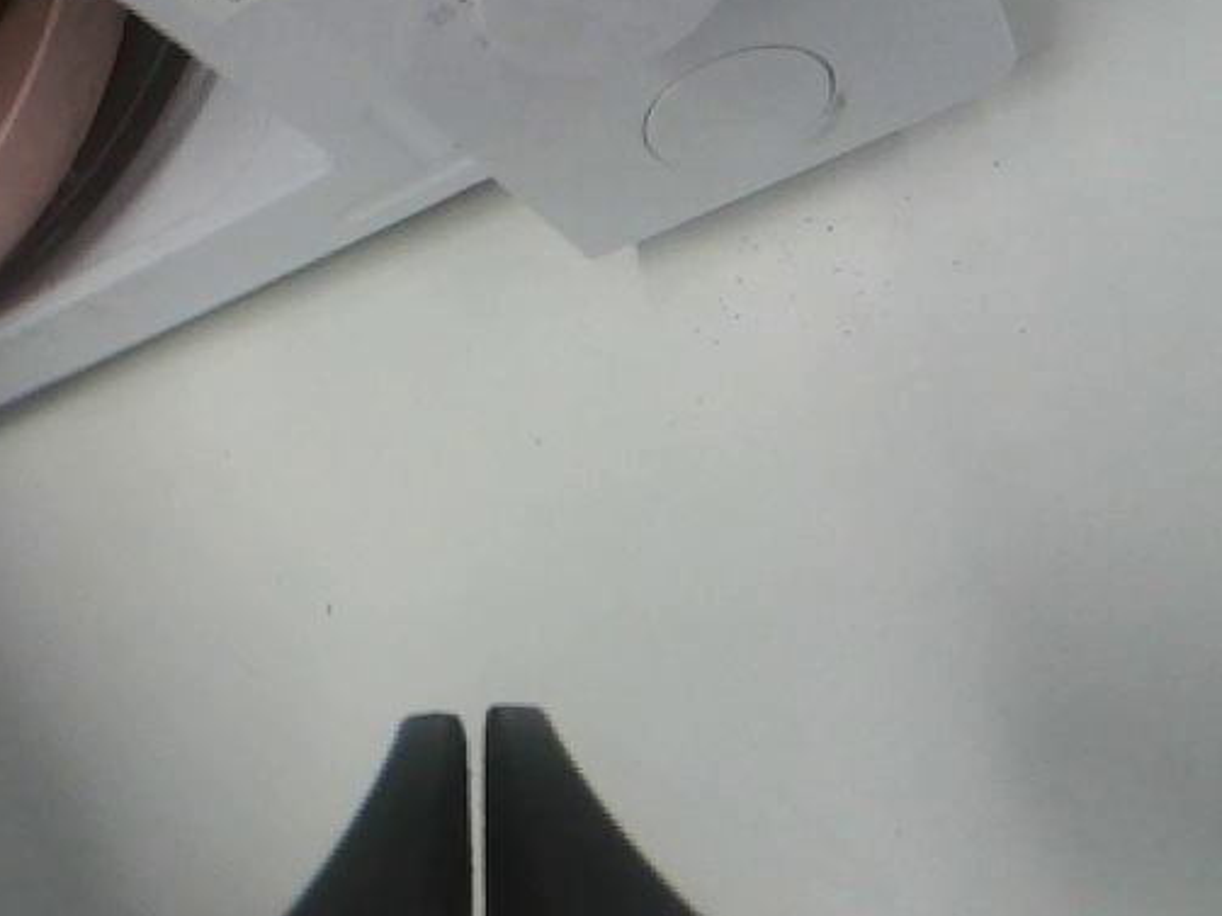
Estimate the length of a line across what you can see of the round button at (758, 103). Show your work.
True span ≈ 3.3 cm
Opposite edges: (647, 115), (833, 96)
Apparent span = √((833 − 647)² + (115 − 96)²) = 187 px
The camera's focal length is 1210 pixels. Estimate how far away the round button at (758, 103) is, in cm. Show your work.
Depth = focal length × true span / apparent span = 1210 × 3.3 / 187 = 21.4 cm
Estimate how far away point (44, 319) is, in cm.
31.3
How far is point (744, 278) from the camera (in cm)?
26.0
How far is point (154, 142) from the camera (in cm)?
31.9
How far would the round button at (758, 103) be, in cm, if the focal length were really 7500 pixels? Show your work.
Depth = focal length × true span / apparent span = 7500 × 3.3 / 187 = 132.4 cm
